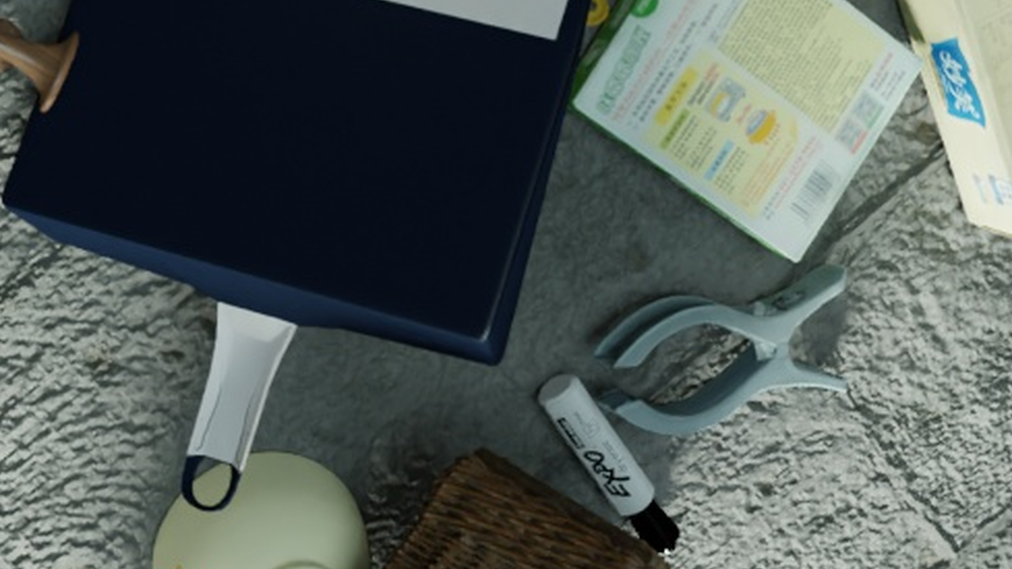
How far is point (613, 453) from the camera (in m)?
1.04
